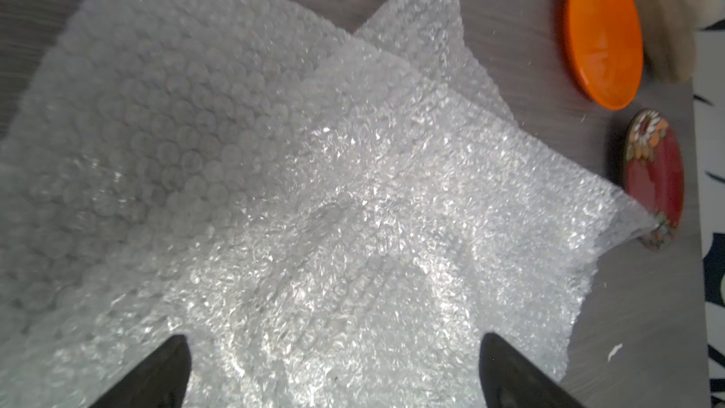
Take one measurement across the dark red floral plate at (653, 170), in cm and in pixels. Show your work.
Real size ≈ 15.9 cm
Edges: (650, 109), (657, 249)
Size in pixels = √((657 - 650)² + (249 - 109)²) = 140 px
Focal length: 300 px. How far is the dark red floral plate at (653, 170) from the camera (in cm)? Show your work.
Distance from the camera = focal length × real size / size in pixels = 300 × 15.9 / 140 = 34.1 cm
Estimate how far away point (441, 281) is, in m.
0.207
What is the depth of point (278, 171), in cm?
16.8
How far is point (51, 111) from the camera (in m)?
0.131
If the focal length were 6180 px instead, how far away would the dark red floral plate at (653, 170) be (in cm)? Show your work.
Distance from the camera = focal length × real size / size in pixels = 6180 × 15.9 / 140 = 701.9 cm
